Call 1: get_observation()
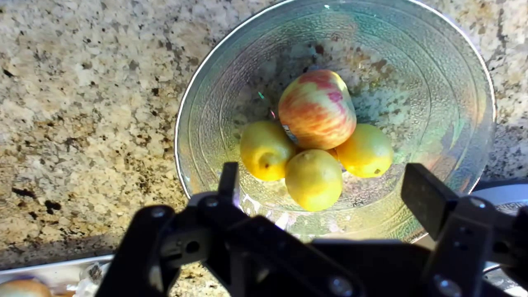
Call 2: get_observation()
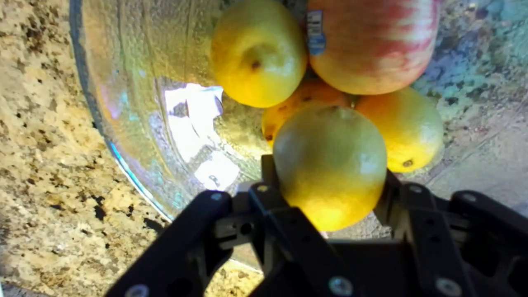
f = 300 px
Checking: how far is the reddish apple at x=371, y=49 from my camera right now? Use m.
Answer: Approx. 0.152 metres.
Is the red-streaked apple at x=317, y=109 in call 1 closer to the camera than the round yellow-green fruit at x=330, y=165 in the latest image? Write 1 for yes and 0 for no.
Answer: 0
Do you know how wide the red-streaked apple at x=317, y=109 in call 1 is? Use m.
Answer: Approx. 0.070 metres.
